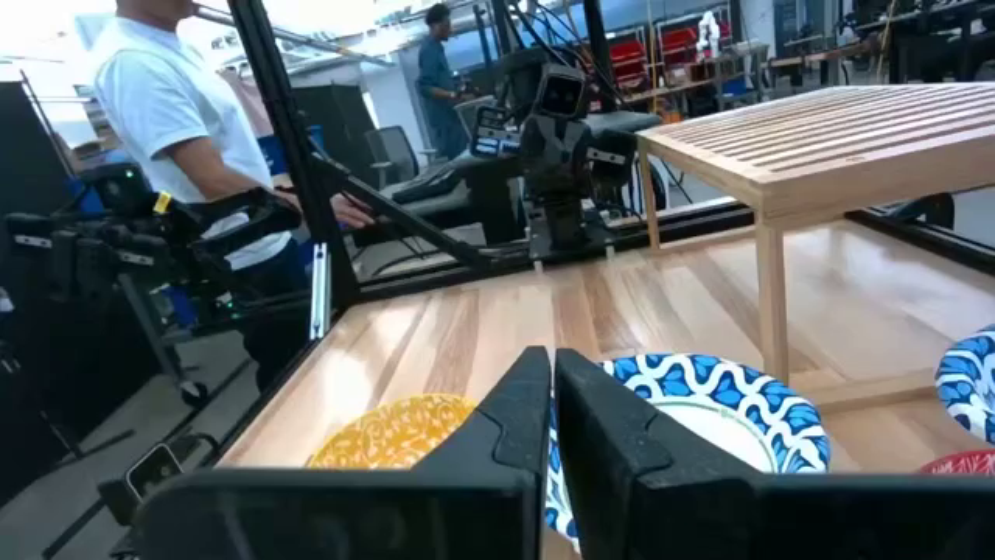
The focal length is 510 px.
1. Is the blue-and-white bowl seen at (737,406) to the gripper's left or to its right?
right
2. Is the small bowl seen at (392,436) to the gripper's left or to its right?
left
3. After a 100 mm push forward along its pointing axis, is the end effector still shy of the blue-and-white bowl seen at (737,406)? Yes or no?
Yes.
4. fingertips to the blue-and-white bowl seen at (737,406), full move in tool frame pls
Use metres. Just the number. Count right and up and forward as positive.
[0.147, -0.143, 0.195]
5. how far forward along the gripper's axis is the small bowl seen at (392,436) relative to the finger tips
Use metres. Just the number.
0.212
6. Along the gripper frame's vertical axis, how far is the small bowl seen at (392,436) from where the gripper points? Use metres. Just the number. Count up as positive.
-0.180
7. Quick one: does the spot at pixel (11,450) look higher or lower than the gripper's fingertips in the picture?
Lower.
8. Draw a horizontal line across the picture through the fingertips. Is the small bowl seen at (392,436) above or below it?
Below.
